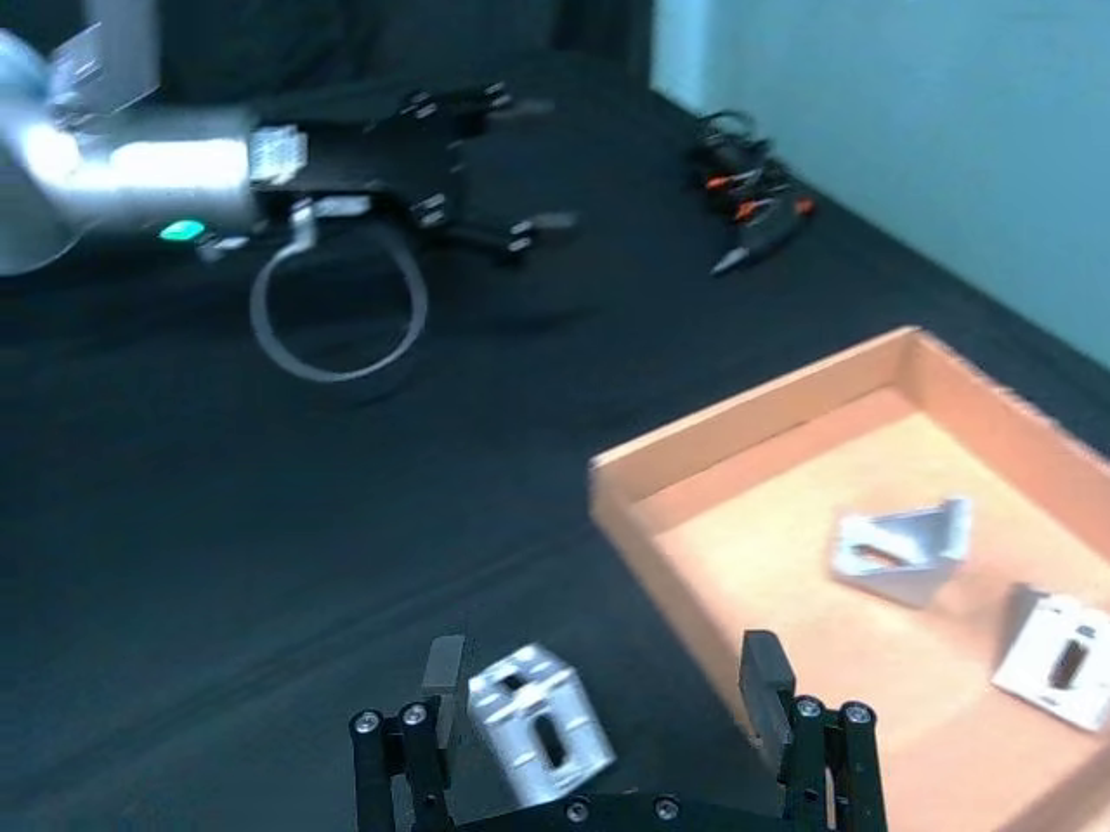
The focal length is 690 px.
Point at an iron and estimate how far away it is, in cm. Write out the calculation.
Location: (533, 725)
Opposite edges: (491, 750), (587, 697)
Span in the image = √((587 - 491)² + (750 - 697)²) = 110 px
Physical span ≈ 3.8 cm
Depth = focal length · physical span / span in the image = 690 · 3.8 / 110 = 23.8 cm
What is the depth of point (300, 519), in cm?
32.5
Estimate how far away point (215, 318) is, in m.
0.427
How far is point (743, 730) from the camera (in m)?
0.259
